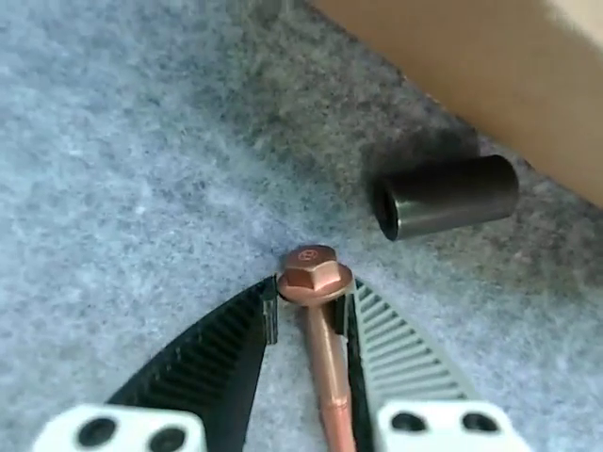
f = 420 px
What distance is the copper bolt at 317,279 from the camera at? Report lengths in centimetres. ~10.7 cm
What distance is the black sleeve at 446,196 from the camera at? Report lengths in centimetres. ~10.7 cm
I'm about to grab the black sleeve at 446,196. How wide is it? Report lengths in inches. ~0.7 in
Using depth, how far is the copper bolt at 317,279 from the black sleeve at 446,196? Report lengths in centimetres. ~3.8 cm
